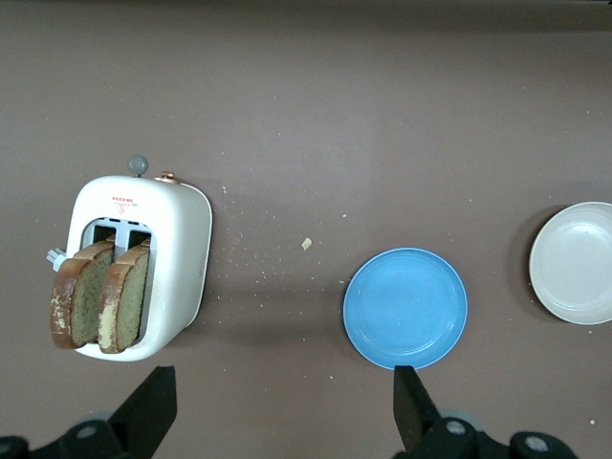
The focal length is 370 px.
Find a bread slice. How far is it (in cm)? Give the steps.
Pixel: (126, 276)
Opposite edges: (114, 353), (128, 251)
Span in the image = sqrt((128 - 114)^2 + (353 - 251)^2) = 103 px
Physical span ≈ 10.8 cm
Distance = focal length * physical span / span in the image = 370 * 10.8 / 103 = 38.8 cm
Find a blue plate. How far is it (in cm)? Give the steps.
Pixel: (404, 298)
Opposite edges: (343, 310), (466, 306)
Span in the image = sqrt((466 - 343)^2 + (310 - 306)^2) = 123 px
Physical span ≈ 19.7 cm
Distance = focal length * physical span / span in the image = 370 * 19.7 / 123 = 59.3 cm
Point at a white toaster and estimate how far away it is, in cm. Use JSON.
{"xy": [164, 209], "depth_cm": 43.0}
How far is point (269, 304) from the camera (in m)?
0.600
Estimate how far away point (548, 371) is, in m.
0.619
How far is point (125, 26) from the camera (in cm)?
56.4
